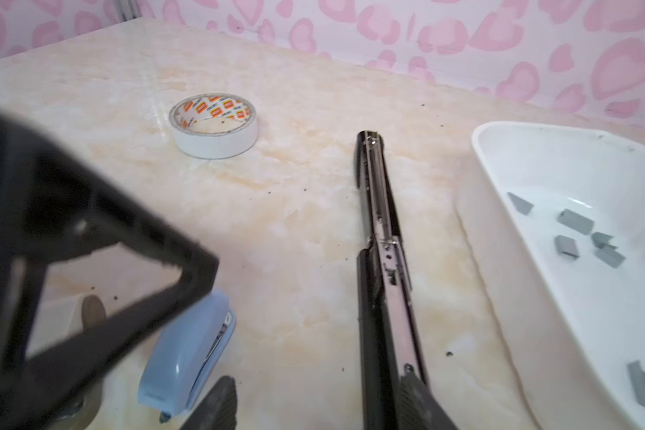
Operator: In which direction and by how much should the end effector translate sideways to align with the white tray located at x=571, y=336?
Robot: Right by 11.3 centimetres
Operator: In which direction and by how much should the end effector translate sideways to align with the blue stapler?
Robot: Left by 6.0 centimetres
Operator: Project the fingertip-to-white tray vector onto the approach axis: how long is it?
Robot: 3.0 centimetres
